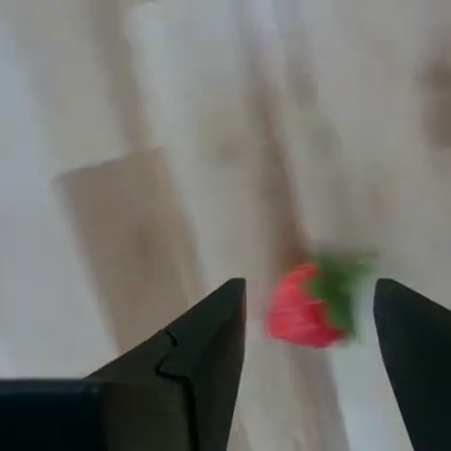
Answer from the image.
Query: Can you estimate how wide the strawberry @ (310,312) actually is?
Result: 3.3 centimeters
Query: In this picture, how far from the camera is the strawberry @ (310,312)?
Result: 15.4 centimeters
